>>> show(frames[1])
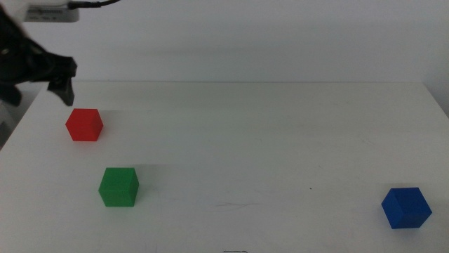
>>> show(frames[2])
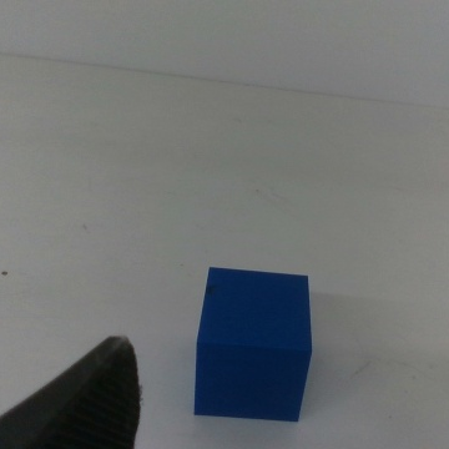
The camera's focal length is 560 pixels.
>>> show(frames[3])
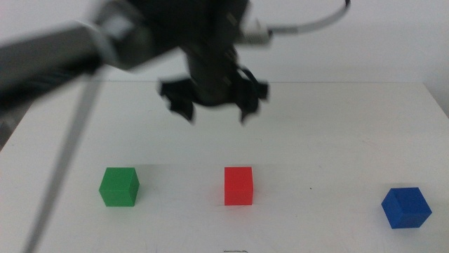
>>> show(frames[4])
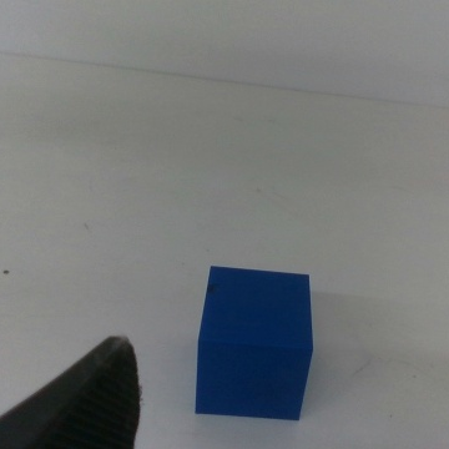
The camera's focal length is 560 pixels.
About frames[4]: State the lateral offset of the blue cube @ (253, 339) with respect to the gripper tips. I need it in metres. 0.014 left
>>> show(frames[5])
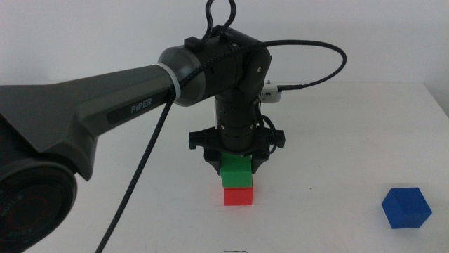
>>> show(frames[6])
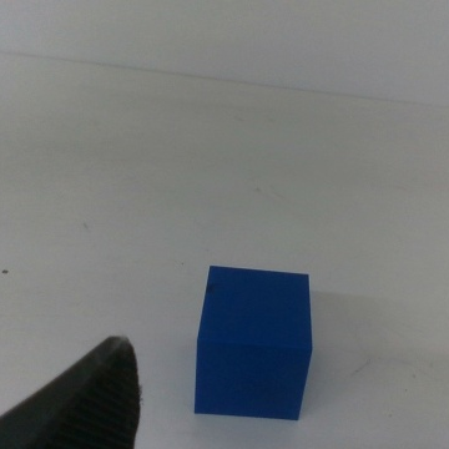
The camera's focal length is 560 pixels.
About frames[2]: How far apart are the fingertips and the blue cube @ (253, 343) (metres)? 0.121
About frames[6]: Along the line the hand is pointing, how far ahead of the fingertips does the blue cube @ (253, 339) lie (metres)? 0.107
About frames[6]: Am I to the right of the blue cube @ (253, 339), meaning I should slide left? yes
